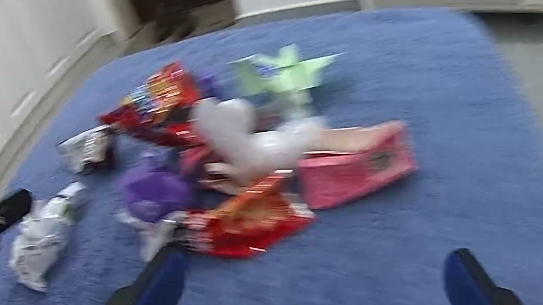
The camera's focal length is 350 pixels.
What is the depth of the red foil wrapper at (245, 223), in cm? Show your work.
True size ≈ 7.3 cm
Edges: (193, 249), (296, 199)
Size in pixels = sqrt((296 - 193)^2 + (249 - 199)^2) = 114 px
Depth = focal length * true size / size in pixels = 350 * 7.3 / 114 = 22.4 cm
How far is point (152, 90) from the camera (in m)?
0.23
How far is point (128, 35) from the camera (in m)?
2.10
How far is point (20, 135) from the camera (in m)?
1.35
